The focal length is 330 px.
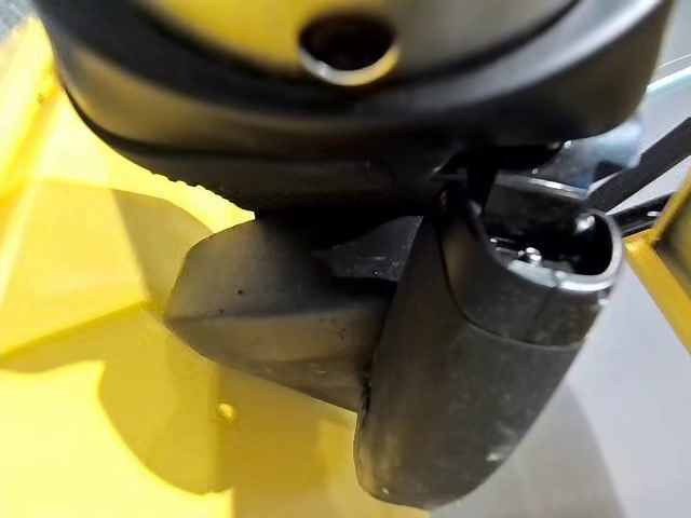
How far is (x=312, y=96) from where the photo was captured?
0.151ft

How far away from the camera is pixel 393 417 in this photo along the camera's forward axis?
7.1 centimetres

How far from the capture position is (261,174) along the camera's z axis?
0.185 feet

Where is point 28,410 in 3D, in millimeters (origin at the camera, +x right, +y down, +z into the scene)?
(-85, 34, 83)

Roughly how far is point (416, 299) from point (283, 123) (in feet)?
0.121

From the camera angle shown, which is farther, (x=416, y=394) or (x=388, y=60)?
(x=416, y=394)

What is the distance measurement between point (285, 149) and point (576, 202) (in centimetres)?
4.8

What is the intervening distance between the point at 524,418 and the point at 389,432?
0.028 m

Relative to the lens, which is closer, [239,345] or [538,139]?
[538,139]

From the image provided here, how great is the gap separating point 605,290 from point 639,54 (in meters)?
0.032

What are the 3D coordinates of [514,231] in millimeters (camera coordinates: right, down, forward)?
(27, -8, 57)

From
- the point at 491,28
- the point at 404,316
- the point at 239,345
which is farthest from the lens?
the point at 239,345

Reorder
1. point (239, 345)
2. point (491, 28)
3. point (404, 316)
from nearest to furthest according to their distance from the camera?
point (491, 28) → point (404, 316) → point (239, 345)

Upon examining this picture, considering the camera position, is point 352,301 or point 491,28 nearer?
point 491,28

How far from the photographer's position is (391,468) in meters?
0.078

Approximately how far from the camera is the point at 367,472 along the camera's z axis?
0.084 m

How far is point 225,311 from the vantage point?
0.280 ft

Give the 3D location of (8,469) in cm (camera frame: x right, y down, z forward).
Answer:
(-8.4, 4.6, 7.6)

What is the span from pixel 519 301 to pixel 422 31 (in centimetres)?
4.0

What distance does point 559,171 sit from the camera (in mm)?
54

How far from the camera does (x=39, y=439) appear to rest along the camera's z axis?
0.082 m

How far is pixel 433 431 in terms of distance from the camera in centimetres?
6.8

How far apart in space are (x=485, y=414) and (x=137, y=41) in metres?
0.082
